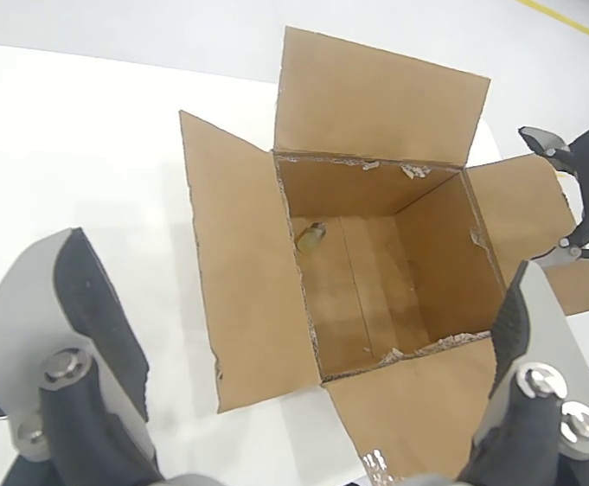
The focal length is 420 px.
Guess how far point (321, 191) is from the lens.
~0.536 meters
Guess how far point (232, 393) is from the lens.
~0.274 meters
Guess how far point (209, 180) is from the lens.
~0.324 meters
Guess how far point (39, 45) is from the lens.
~1.201 meters
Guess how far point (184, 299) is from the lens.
~0.495 meters
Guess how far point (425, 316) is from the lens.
~0.653 meters
